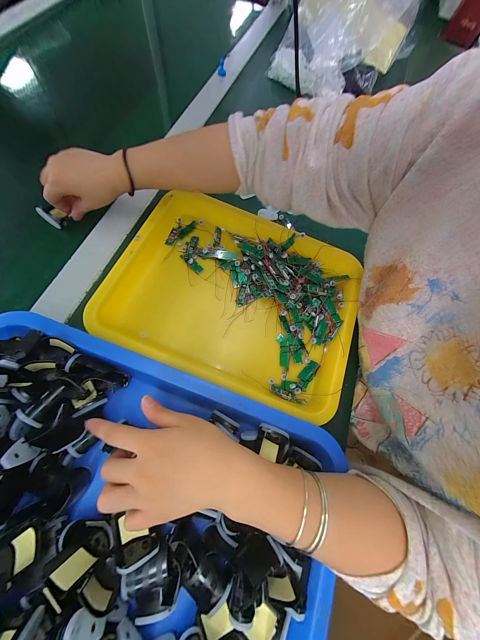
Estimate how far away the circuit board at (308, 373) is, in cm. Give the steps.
Endpoints: (315, 361), (298, 387)
Actual span ≈ 4.2 cm
Span in the image = √((315 - 298)² + (387 - 361)²) = 31 px
Focal length ≈ 220 px
Distance from the camera = focal length · actual span / span in the image = 220 · 4.2 / 31 = 29.8 cm
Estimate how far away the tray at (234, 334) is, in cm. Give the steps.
Endpoints: (85, 306), (338, 406)
Actual span ≈ 38.9 cm
Span in the image = √((338 - 85)² + (406 - 306)²) = 272 px
Distance from the camera = focal length · actual span / span in the image = 220 · 38.9 / 272 = 31.5 cm
